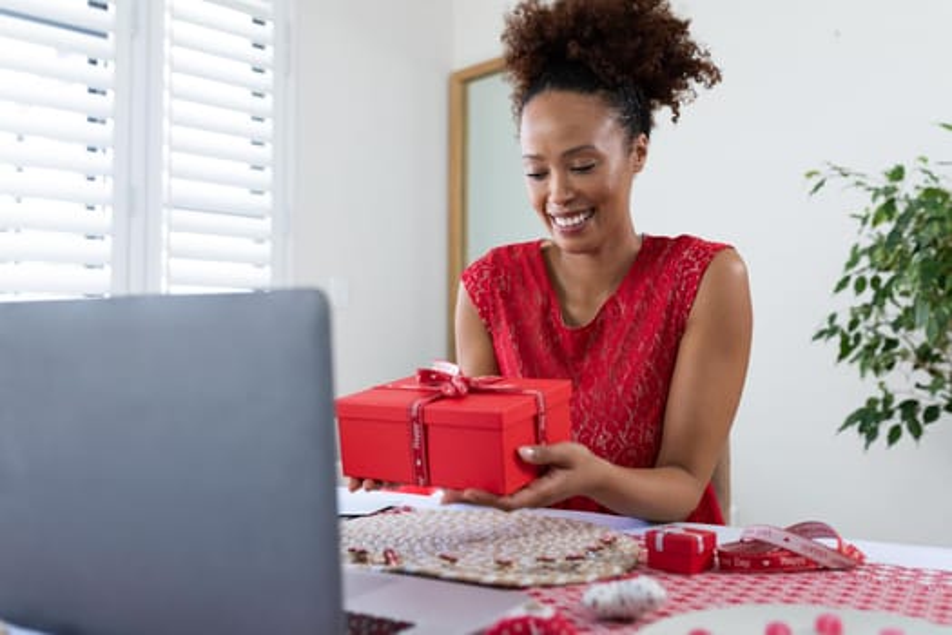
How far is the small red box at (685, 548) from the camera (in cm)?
77.3
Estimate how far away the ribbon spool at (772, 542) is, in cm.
78.3
